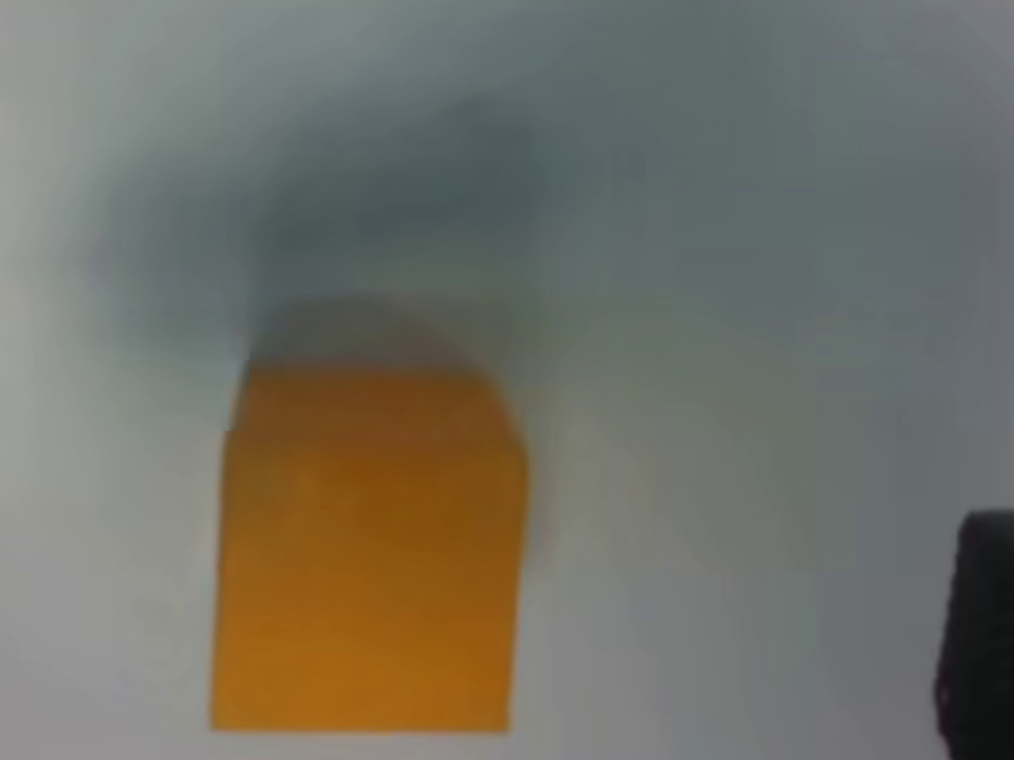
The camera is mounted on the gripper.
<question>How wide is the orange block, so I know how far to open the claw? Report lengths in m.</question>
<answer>0.038</answer>
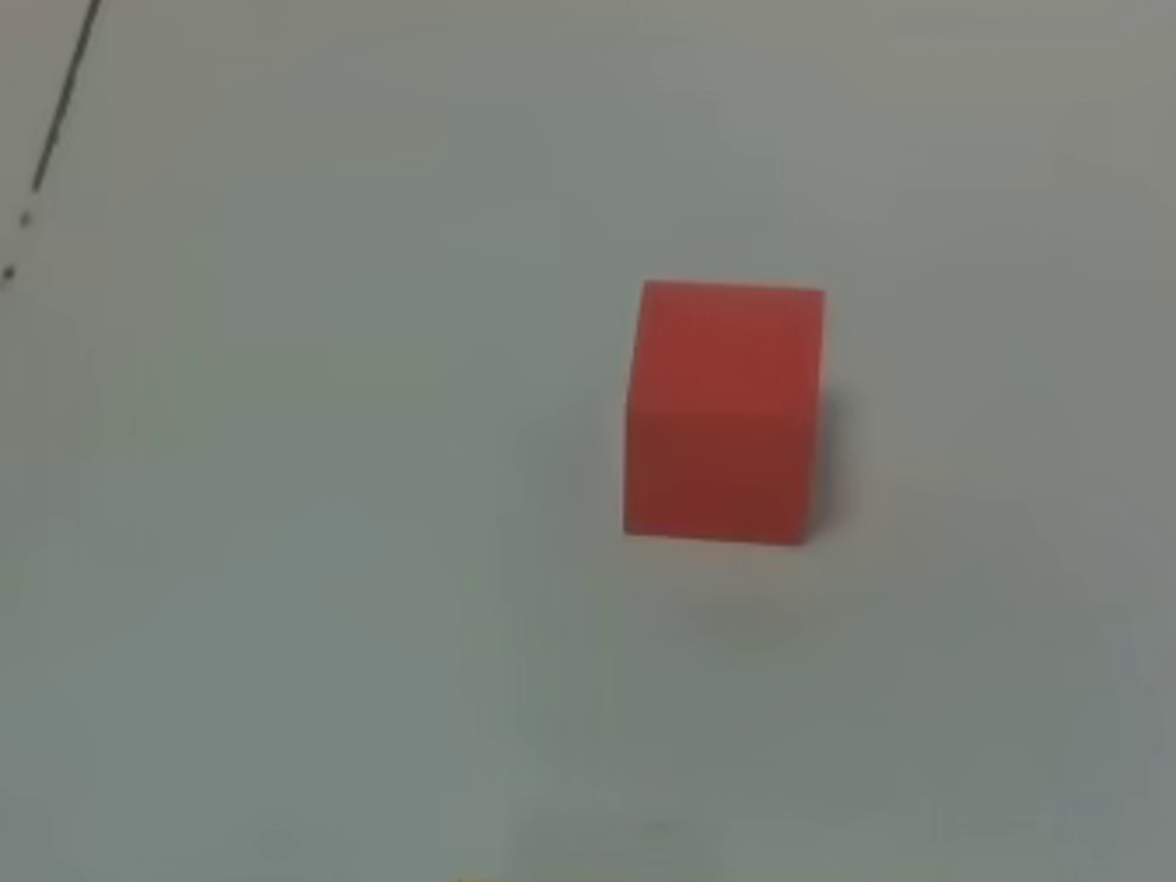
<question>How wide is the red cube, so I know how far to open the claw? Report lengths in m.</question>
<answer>0.040</answer>
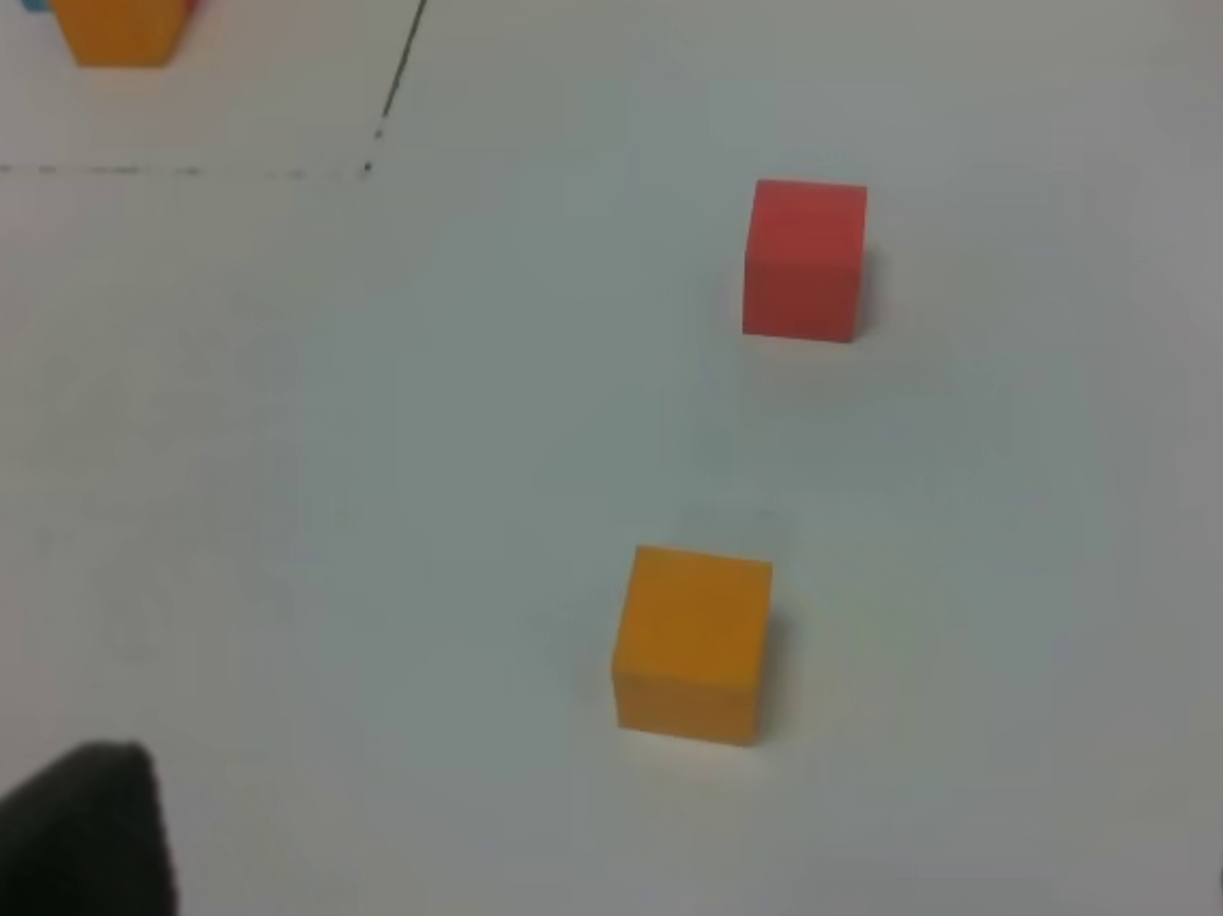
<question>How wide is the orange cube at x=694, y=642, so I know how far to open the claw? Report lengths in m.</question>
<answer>0.040</answer>
